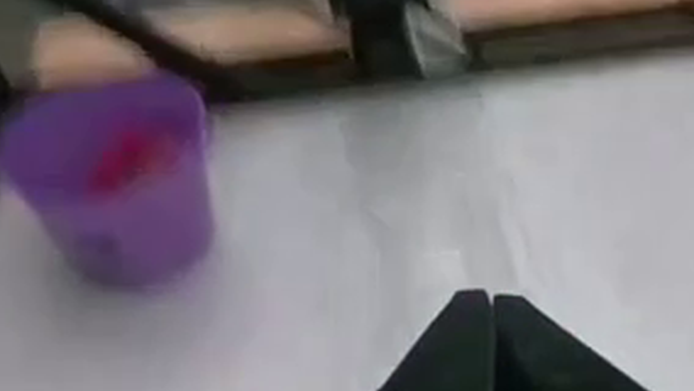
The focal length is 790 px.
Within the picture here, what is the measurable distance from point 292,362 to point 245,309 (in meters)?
0.060

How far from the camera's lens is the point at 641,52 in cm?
75.7

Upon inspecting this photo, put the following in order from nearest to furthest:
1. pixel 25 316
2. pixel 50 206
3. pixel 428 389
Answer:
pixel 428 389 → pixel 50 206 → pixel 25 316

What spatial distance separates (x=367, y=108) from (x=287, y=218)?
0.477 feet

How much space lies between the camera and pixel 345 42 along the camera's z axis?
0.781m

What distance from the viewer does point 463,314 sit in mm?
97

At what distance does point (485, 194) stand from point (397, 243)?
0.287 ft

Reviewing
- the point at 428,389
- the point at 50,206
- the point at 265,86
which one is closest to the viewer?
the point at 428,389

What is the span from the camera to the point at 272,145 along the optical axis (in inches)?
28.15

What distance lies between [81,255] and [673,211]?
0.453 m

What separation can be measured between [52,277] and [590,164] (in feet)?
1.452

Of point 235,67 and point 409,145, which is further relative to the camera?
point 235,67

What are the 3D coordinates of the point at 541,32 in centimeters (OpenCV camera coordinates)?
(19.3, -16.1, 77.1)

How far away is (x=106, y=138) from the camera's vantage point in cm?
63.7

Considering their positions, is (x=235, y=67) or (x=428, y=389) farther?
(x=235, y=67)

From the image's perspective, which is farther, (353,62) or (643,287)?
(353,62)

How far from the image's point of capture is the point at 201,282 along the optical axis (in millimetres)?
615

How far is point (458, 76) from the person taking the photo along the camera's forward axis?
758mm

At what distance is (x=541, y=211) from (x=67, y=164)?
1.215 feet

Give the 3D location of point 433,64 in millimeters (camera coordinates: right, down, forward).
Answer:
(84, -125, 755)

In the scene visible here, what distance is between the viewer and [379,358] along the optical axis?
1.819ft

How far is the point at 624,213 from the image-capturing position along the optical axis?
62.1 cm

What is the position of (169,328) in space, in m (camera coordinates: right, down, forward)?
(-0.127, 0.096, 0.590)
